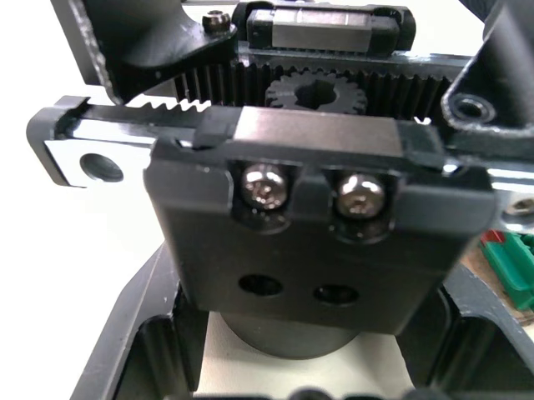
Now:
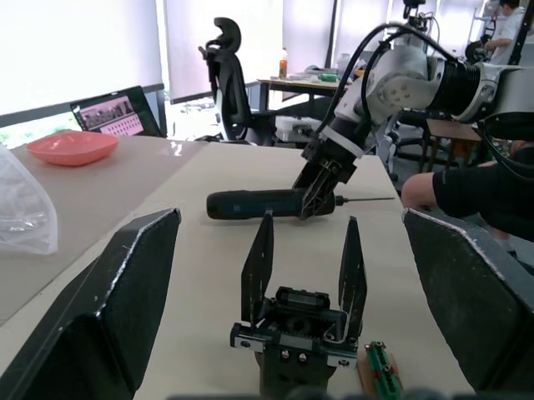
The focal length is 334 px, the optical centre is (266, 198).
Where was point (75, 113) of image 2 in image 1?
out of view
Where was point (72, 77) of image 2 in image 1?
out of view
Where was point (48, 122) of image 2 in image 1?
out of view
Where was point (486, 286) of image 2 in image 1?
on the gripper
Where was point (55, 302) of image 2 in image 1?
on the gripper
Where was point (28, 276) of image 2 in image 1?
out of view
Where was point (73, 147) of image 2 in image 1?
out of view
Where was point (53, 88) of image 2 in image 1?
out of view
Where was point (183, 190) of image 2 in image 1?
out of view
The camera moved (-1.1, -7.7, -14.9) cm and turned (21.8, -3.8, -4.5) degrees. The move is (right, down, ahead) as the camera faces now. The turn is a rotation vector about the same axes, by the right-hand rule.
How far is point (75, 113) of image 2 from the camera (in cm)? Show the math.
In image 1: out of view, so can't triangulate
Depth by eye ≈ 88.5 cm
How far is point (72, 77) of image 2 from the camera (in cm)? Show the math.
In image 1: out of view, so can't triangulate
Depth by eye ≈ 100.9 cm
